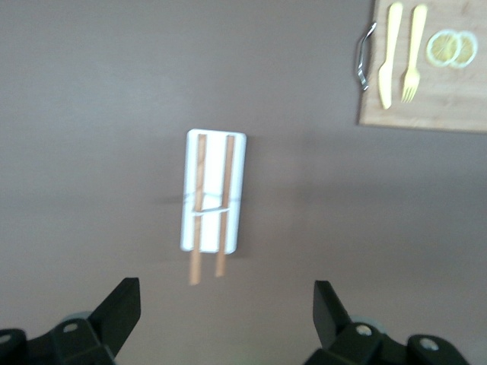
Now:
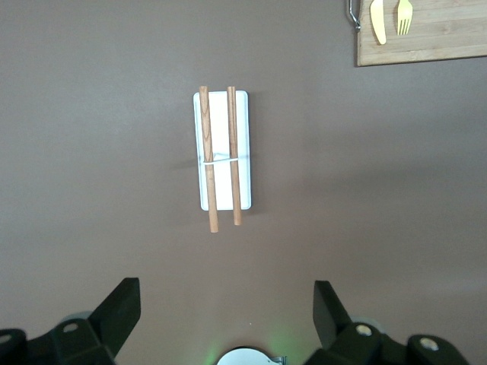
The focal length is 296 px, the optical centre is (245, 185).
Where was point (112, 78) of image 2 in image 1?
[102, 101]
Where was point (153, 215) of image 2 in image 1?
[128, 249]
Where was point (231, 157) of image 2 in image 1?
[222, 206]
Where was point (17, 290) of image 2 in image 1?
out of view
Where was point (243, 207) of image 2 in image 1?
[227, 253]
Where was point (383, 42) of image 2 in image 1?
[387, 105]
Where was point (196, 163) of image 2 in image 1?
[181, 200]
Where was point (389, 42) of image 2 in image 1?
[393, 107]
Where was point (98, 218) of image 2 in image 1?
[67, 245]
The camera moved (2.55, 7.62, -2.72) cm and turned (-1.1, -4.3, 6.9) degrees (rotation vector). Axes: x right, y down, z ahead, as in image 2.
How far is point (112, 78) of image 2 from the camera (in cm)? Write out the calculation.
Match in image 1: (102, 101)
Lens distortion: small
With the camera's turn undone = (102, 101) rotated by (1.1, 4.3, -6.9) degrees = (119, 114)
Parallax in y = 114 - 78 = 36 px
Pixels from centre = 114 - 185 = -71 px
Depth = (focal length * move down - pixels from centre * move ahead) / parallax = (296 * 7.62 - (-71) * (-2.72)) / 36 = (2255.52 - 193.12) / 36 = 2062.4 / 36 = 57.3 cm
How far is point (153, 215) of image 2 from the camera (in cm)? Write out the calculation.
Match in image 1: (128, 249)
Lens distortion: small
With the camera's turn undone = (128, 249) rotated by (1.1, 4.3, -6.9) degrees = (161, 253)
Parallax in y = 253 - 215 = 38 px
Pixels from centre = 253 - 185 = 68 px
Depth = (focal length * move down - pixels from centre * move ahead) / parallax = (296 * 7.62 - 68 * (-2.72)) / 38 = (2255.52 - (-184.96)) / 38 = 2440.48 / 38 = 64.2 cm
